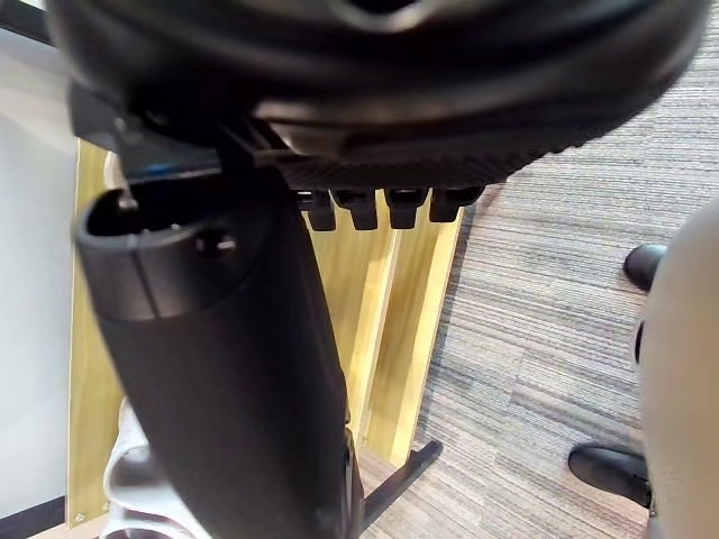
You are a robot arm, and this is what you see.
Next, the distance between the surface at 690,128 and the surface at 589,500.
552 millimetres.
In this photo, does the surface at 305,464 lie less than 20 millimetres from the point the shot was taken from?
No.
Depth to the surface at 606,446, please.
494 millimetres.
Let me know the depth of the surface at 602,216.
497 millimetres.
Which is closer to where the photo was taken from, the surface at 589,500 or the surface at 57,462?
The surface at 57,462.
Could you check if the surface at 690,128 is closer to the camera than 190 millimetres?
No.
